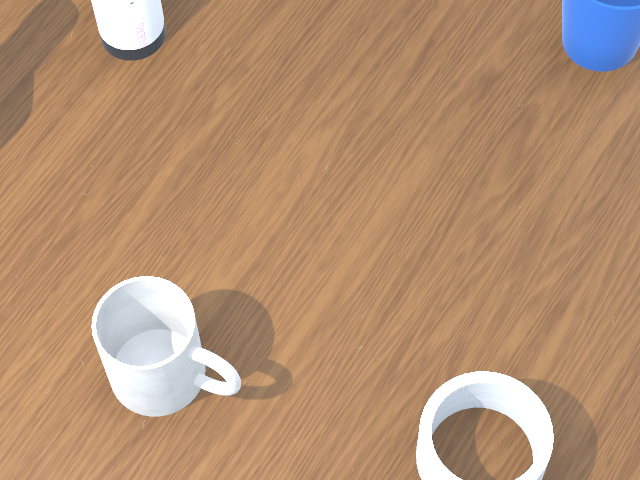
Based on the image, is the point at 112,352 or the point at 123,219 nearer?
the point at 112,352

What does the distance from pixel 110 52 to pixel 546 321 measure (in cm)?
42.8

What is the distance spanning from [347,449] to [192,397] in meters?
0.12

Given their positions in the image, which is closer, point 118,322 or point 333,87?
point 118,322

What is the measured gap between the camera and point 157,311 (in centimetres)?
105.1

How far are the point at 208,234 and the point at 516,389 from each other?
276 millimetres

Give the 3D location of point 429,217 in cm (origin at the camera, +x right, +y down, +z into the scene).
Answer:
(8.6, -1.8, 112.6)

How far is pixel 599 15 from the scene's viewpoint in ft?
3.64

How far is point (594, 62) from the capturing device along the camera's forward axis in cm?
117.7

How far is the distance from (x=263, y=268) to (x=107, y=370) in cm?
16.1

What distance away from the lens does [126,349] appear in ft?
3.52

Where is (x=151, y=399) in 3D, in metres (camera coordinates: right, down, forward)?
(-0.120, 0.114, 1.021)

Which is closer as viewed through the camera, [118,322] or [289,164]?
[118,322]

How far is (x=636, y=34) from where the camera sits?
3.733ft

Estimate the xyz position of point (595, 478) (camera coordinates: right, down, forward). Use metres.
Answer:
(0.197, 0.171, 1.023)

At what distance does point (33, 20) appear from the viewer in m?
1.22

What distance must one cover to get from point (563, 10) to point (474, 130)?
12.1cm

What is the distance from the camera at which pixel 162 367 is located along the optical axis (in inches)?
38.47

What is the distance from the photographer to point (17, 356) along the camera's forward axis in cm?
107.4

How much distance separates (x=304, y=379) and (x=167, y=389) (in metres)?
0.11

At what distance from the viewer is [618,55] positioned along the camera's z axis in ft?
3.82
